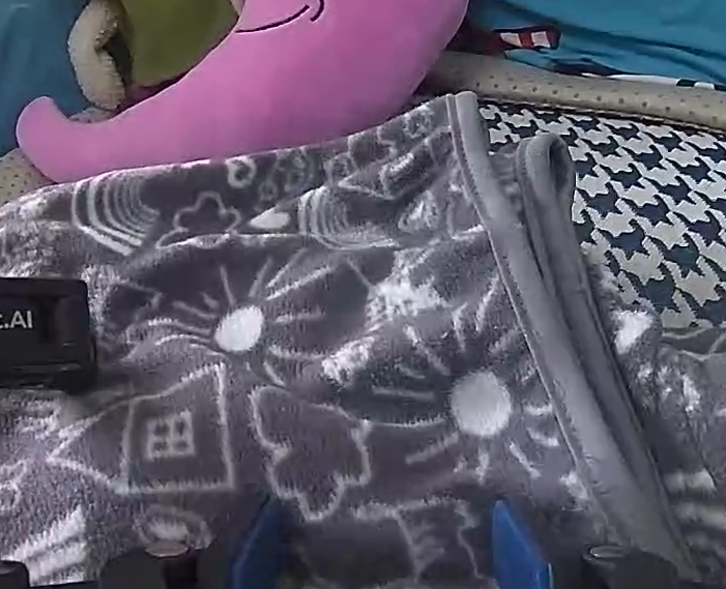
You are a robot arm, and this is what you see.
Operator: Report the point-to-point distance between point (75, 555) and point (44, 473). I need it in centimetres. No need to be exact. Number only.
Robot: 3
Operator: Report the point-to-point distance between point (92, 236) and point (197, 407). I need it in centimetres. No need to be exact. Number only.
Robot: 10
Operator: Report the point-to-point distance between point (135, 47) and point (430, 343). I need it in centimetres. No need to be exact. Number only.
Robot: 41
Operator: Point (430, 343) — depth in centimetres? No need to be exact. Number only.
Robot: 19
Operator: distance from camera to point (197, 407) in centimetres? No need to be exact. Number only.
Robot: 18
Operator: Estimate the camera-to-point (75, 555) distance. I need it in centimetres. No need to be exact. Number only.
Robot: 15
